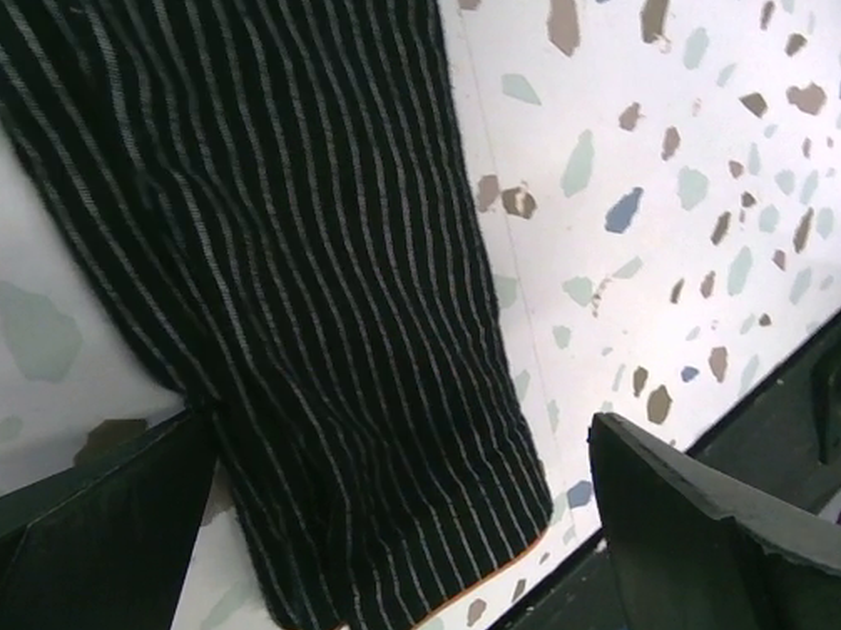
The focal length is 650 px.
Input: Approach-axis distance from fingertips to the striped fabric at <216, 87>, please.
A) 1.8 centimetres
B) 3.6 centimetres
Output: B
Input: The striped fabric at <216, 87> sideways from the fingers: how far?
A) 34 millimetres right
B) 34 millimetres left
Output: B
